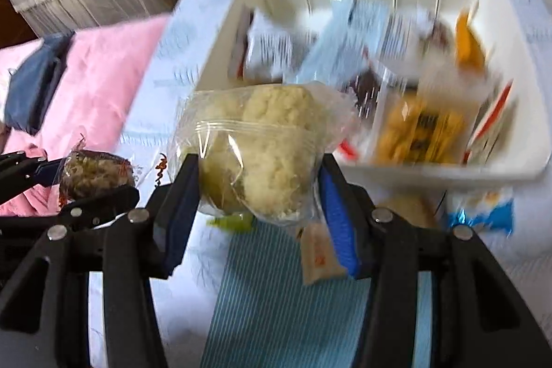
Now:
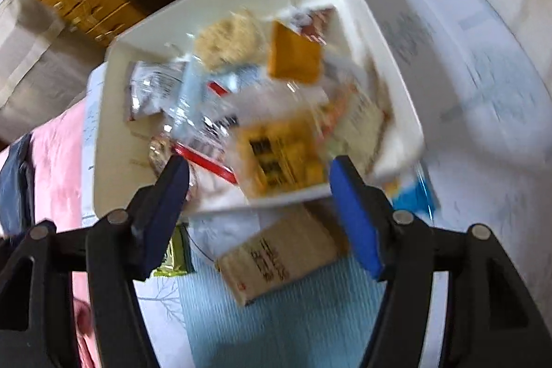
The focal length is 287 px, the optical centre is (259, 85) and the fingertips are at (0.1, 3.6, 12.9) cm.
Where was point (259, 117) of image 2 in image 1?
[438, 94]
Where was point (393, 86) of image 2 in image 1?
[522, 116]
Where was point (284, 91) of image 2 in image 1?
[462, 79]
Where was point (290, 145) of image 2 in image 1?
[451, 131]
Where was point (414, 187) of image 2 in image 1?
[505, 205]
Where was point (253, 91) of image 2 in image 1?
[434, 68]
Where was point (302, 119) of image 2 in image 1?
[470, 111]
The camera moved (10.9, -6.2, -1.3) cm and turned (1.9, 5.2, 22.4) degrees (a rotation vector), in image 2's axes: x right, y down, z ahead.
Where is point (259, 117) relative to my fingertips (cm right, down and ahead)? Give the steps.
Match in image 1: (438, 94)
Lens distortion: too large to triangulate
Depth by eye ≈ 21.8 cm
Right of the camera = (x − centre x) × depth / focal length = (259 − 259) × 21.8 / 287 = 0.0 cm
Down from the camera = (y − centre y) × depth / focal length = (117 − 85) × 21.8 / 287 = 2.4 cm
From the fingertips = (right, down, depth) − fingertips = (0.0, 2.4, 21.8) − (0.1, 3.6, 12.9) = (-0.1, -1.2, 8.9) cm
Between the fingers? no
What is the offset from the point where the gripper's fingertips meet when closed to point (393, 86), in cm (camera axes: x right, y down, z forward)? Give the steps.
Match in image 1: (522, 116)
Lens distortion: too large to triangulate
Depth by eye ≈ 20.3 cm
Right of the camera ≈ 10.3 cm
Down from the camera ≈ 0.1 cm
From the fingertips = (right, down, depth) − fingertips = (10.3, 0.1, 20.3) − (0.1, 3.6, 12.9) = (10.2, -3.5, 7.4) cm
Between the fingers? no
